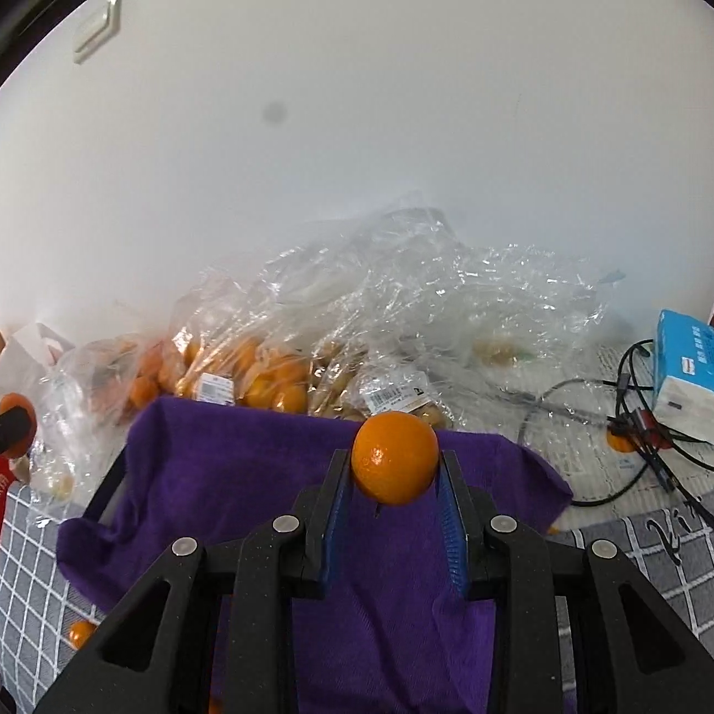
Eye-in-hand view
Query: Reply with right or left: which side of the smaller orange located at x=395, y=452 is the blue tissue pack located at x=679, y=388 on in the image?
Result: right
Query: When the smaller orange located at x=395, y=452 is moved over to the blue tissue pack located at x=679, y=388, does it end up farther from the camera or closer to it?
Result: farther
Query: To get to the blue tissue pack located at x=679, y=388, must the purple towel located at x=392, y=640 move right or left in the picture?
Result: right
